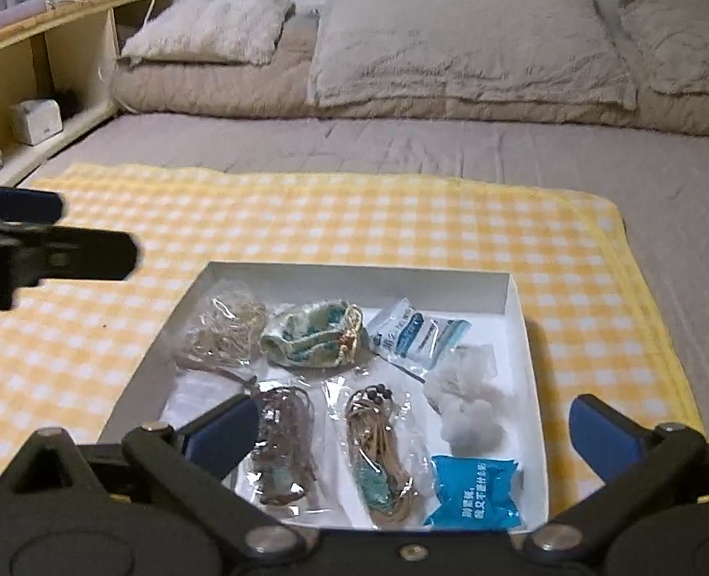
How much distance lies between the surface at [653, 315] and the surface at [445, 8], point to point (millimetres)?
roughly 881 mm
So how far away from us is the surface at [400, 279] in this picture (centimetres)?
Somewhere near 48.0 cm.
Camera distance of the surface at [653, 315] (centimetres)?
The depth is 45.5 cm.
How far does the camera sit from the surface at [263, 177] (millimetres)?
Roughly 770 mm.
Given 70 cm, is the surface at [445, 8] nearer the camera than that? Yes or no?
No.
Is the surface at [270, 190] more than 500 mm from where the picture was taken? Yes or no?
Yes.
